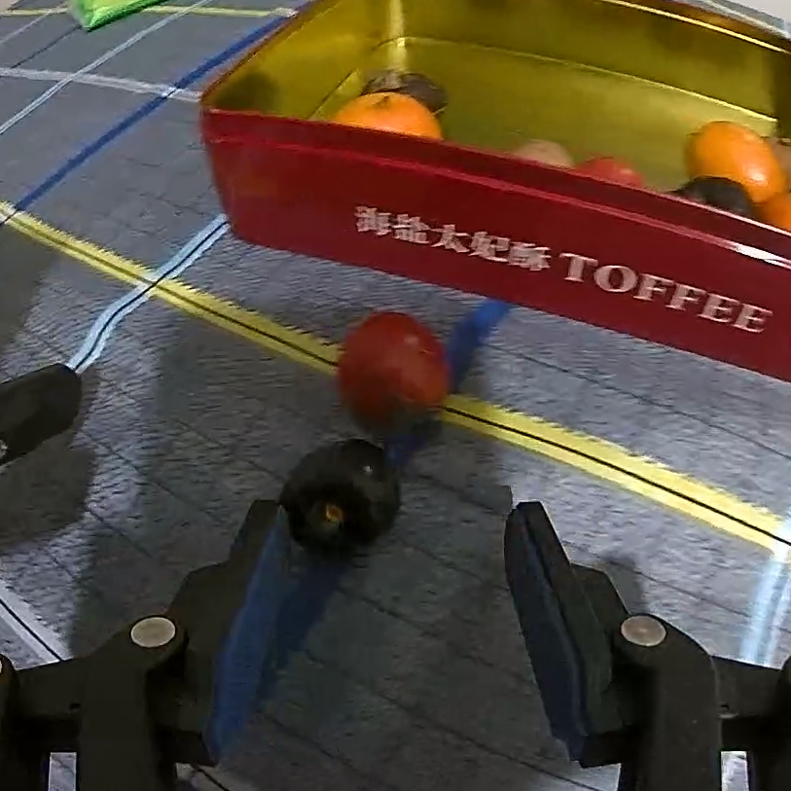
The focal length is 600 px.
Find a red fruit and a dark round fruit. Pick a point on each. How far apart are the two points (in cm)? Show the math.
Red fruit: at (391, 373), depth ≈ 13.9 cm
Dark round fruit: at (342, 491), depth ≈ 11.5 cm
Gap across the image ≈ 2.5 cm
Depth gap = 13.9 - 11.5 = 2.4 cm
Distance = √(gap across the image² + depth gap²) = √(2.5² + 2.4²) = 3.5 cm
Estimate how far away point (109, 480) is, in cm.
14.7
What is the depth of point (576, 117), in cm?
24.4
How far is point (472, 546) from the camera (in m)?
0.13
